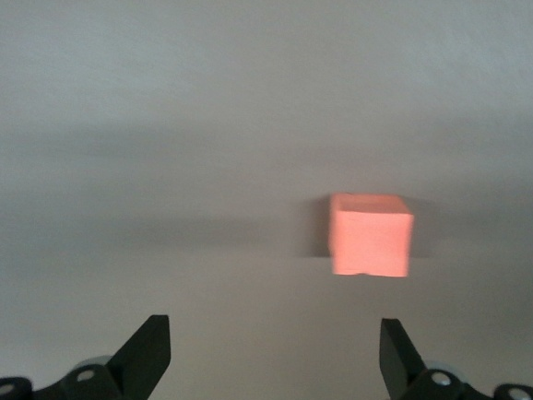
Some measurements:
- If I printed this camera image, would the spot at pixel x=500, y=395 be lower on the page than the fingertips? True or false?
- True.
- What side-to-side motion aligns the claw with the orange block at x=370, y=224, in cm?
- 7.1 centimetres right, roughly.
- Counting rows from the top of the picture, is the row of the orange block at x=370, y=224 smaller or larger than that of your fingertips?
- The row number is smaller for the orange block at x=370, y=224.
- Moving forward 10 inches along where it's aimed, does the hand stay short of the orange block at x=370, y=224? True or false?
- false
